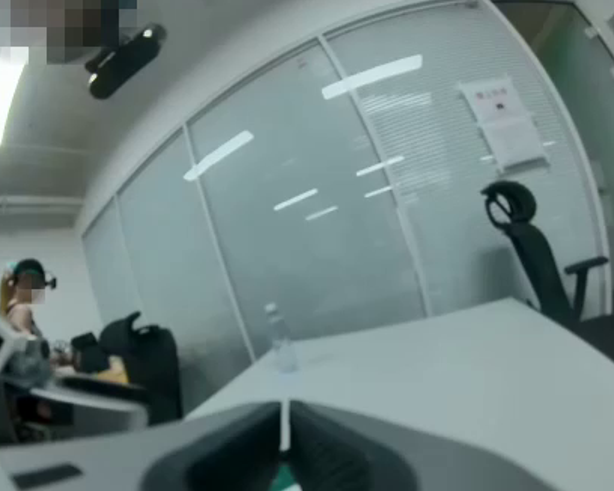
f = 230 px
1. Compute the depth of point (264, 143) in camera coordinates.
Somewhere near 130.8 cm.
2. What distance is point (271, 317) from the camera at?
The depth is 68.0 cm.
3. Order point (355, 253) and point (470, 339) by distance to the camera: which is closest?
It looks like point (470, 339) is nearer.
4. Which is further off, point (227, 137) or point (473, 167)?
I'd go with point (227, 137).
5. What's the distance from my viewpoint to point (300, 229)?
The depth is 123.3 cm.
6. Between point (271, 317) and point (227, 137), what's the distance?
That's roughly 123.9 cm.
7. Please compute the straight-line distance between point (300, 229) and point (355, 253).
That's roughly 32.2 cm.
